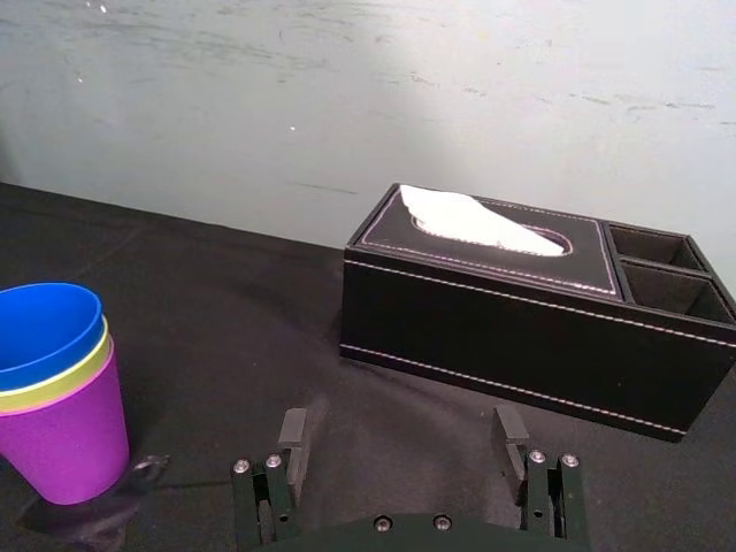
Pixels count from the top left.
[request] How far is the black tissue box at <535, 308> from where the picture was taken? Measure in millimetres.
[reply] The range from the camera to the black tissue box at <535, 308> is 273 millimeters.
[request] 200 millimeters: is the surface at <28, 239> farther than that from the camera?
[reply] Yes
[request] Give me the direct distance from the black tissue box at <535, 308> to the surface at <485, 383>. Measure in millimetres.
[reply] The distance from the black tissue box at <535, 308> to the surface at <485, 383> is 71 millimeters.
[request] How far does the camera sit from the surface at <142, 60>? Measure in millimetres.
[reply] In camera coordinates, the surface at <142, 60> has a depth of 712 millimeters.
